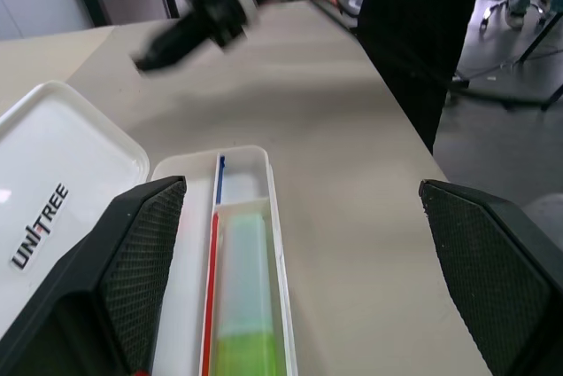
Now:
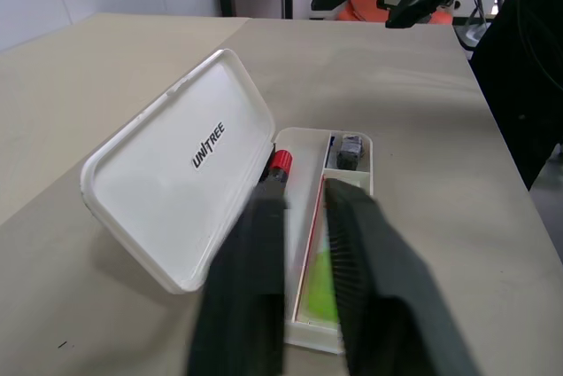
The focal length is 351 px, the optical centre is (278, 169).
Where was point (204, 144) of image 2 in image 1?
[31, 227]
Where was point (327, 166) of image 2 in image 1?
[221, 199]
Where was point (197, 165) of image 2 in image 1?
[23, 264]
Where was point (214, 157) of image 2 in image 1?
[54, 238]
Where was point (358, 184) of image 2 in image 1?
[259, 217]
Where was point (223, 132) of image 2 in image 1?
[66, 197]
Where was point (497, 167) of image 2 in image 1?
[405, 150]
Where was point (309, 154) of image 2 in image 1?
[199, 185]
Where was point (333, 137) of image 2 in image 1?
[223, 158]
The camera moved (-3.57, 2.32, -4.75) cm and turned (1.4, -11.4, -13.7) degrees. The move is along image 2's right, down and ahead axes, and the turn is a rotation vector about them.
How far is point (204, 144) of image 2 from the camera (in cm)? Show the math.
Match in image 1: (31, 227)
Lens distortion: small
With the camera's turn undone = (31, 227) rotated by (-1.4, 11.4, 13.7) degrees = (116, 183)
Shift in x = 116 - 204 = -88 px
Pixels from centre = 116 - 278 = -162 px
Depth = (focal length * move right - pixels from centre * move ahead) / shift = (351 * (-3.57) - (-162) * (-4.75)) / (-88) = (-1253.07 - 769.5) / (-88) = -2022.57 / (-88) = 23.0 cm
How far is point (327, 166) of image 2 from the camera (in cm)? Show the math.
Match in image 1: (221, 199)
Lens distortion: small
With the camera's turn undone = (221, 199) rotated by (-1.4, 11.4, 13.7) degrees = (284, 201)
Shift in x = 284 - 327 = -43 px
Pixels from centre = 284 - 278 = 6 px
Depth = (focal length * move right - pixels from centre * move ahead) / shift = (351 * (-3.57) - 6 * (-4.75)) / (-43) = (-1253.07 - (-28.5)) / (-43) = -1224.57 / (-43) = 28.5 cm
